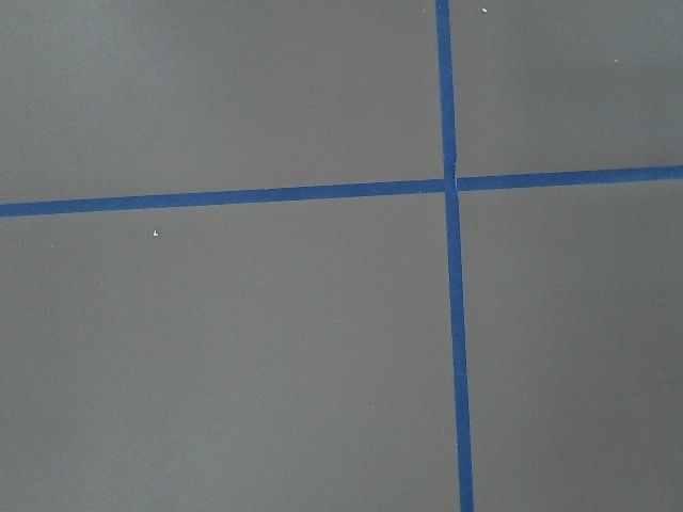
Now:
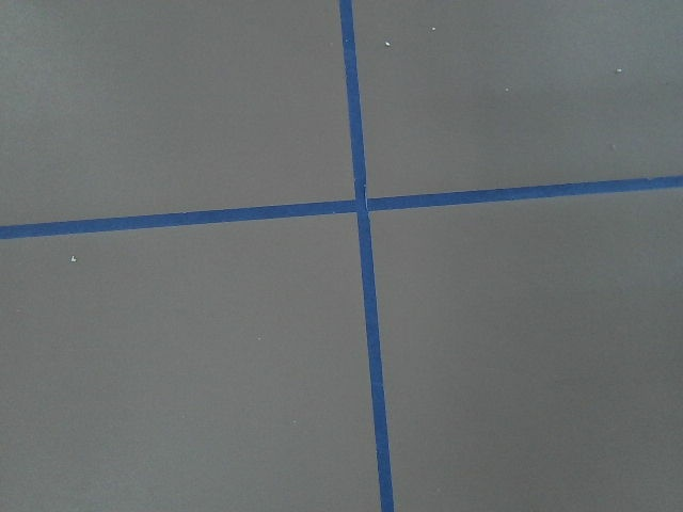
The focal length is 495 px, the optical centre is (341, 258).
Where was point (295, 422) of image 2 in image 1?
[373, 409]
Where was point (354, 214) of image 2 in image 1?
[442, 194]
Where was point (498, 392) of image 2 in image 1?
[592, 388]
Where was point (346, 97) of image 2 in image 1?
[437, 69]
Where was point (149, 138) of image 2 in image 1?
[232, 111]
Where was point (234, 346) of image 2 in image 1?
[313, 327]
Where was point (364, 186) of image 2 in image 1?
[454, 164]
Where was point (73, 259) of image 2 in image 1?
[155, 234]
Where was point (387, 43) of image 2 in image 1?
[484, 9]
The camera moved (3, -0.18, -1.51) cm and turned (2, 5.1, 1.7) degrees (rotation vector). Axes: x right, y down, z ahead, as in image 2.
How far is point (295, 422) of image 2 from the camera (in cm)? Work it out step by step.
In image 1: (373, 409)
Lens distortion: small
Corrected for the turn = (373, 409) rotated by (-2, -5.1, -1.7) degrees = (334, 427)
Shift in x = 334 - 295 = 39 px
Pixels from centre = 334 - 341 = -7 px
Depth = (focal length * move right - pixels from centre * move ahead) / shift = (495 * 3 - (-7) * (-1.51)) / 39 = (1485 - 10.57) / 39 = 1474.43 / 39 = 37.8 cm
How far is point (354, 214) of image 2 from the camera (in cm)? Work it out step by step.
In image 1: (442, 194)
Lens distortion: small
Corrected for the turn = (442, 194) rotated by (-2, -5.1, -1.7) degrees = (395, 210)
Shift in x = 395 - 354 = 41 px
Pixels from centre = 395 - 341 = 54 px
Depth = (focal length * move right - pixels from centre * move ahead) / shift = (495 * 3 - 54 * (-1.51)) / 41 = (1485 - (-81.54)) / 41 = 1566.54 / 41 = 38.2 cm
